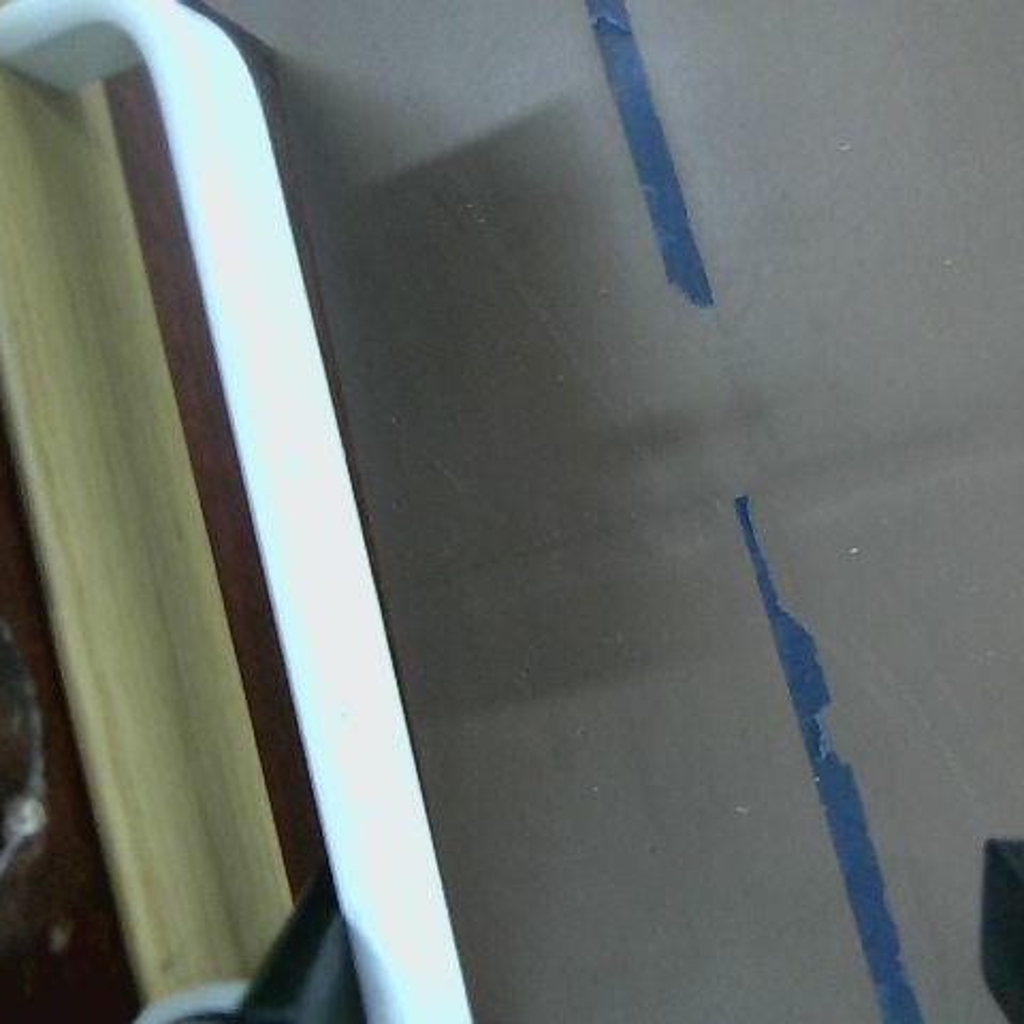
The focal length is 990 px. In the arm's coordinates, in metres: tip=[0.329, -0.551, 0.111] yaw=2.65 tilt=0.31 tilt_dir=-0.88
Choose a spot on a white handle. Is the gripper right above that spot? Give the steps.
White handle: at (65, 43)
Going straight down, the gripper lands at: (765, 723)
Offset right in the picture ≈ -0.085 m
Offset up in the picture ≈ 0.131 m
Picture right, in the arm's axes = (cos(yaw), sin(yaw)) = (cos(2.65), sin(2.65)) = (-0.882, 0.472)
Picture up, in the arm's axes = (-sin(yaw), cos(yaw)) = (-0.472, -0.882)
Move = offset right * picture right + offset up * picture up = -0.085 * (-0.882, 0.472) + 0.131 * (-0.472, -0.882) = (0.013, -0.156) m
Goal = tip + move = (0.329, -0.551) + (0.013, -0.156) = (0.342, -0.707) m
Length of the move = sqrt(0.013^2 + (-0.156)^2) = 0.157 m
Lined up (within 0.02 m)? 0.157 >= 0.02, so no
